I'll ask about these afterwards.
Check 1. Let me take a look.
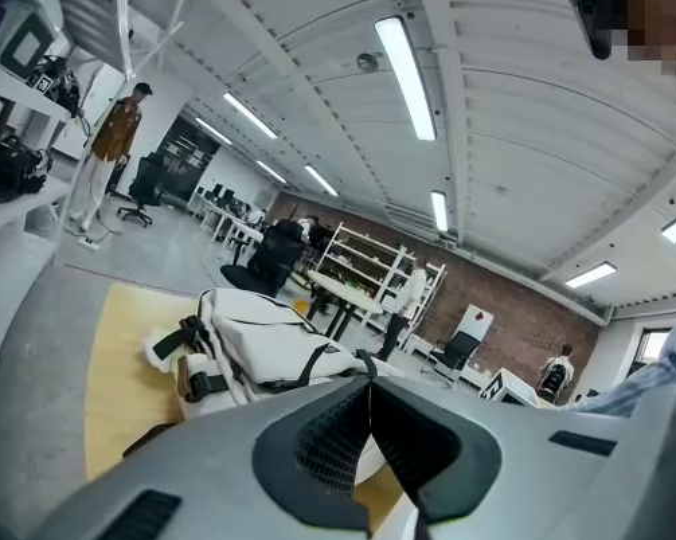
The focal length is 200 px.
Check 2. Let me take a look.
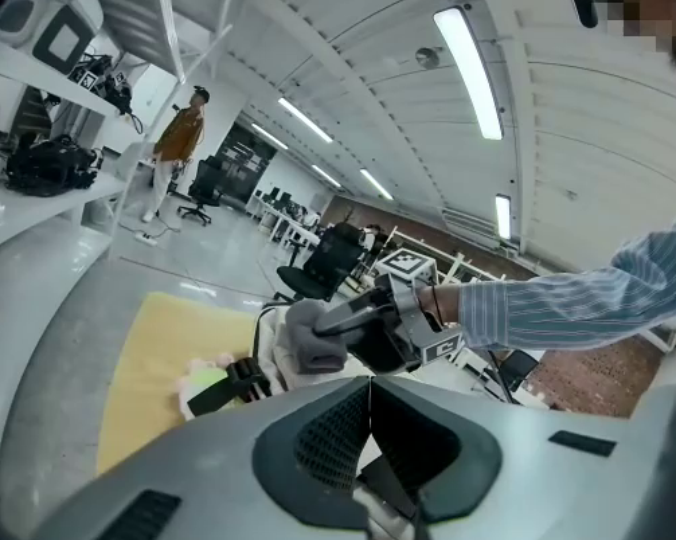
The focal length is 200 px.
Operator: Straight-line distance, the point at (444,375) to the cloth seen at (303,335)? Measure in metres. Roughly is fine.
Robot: 3.3 metres
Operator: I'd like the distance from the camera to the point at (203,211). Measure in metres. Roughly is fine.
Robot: 3.6 metres
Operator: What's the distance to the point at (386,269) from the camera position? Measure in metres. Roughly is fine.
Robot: 0.3 metres
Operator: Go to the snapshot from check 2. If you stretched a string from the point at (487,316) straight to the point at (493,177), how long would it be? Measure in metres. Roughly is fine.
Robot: 3.3 metres
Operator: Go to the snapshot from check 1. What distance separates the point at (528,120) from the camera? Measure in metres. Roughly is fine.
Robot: 1.1 metres
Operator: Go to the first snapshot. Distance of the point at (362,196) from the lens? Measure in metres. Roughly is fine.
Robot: 5.0 metres
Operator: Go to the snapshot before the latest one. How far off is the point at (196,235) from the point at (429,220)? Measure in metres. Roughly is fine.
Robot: 5.1 metres
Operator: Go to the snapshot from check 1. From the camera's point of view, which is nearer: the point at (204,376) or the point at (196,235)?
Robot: the point at (204,376)
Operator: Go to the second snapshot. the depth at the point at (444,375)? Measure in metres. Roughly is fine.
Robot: 2.6 metres
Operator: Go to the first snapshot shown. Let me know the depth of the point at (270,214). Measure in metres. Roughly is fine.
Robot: 5.6 metres
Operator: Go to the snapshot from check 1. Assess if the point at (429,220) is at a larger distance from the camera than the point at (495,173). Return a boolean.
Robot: true
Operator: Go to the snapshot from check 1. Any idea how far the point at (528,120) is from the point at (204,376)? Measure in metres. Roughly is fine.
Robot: 2.6 metres
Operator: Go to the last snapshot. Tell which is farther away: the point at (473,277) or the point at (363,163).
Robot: the point at (363,163)
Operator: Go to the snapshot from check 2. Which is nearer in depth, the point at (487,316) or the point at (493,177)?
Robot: the point at (487,316)
